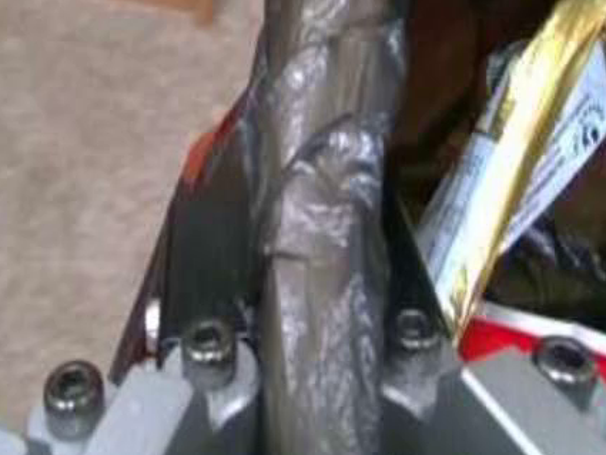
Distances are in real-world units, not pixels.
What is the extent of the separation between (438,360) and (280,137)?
0.112 feet

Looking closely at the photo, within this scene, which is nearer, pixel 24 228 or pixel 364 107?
pixel 364 107

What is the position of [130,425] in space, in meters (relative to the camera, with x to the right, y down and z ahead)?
(-0.021, 0.018, 0.086)

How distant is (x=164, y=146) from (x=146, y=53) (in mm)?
96

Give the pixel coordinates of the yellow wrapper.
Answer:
(526, 123)

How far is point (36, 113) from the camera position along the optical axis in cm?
59.8

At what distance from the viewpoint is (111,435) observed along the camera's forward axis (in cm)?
8.4

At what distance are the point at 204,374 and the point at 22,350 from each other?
0.430 meters

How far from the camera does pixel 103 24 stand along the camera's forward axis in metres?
0.669

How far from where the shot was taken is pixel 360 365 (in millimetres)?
101

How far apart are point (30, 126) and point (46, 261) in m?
0.113

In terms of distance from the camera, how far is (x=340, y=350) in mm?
100

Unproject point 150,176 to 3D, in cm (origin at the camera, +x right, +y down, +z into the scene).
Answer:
(-12.8, -3.2, 58.8)

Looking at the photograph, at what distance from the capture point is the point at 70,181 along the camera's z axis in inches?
22.43

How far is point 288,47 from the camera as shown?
114 millimetres

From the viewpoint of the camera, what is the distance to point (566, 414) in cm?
8.8
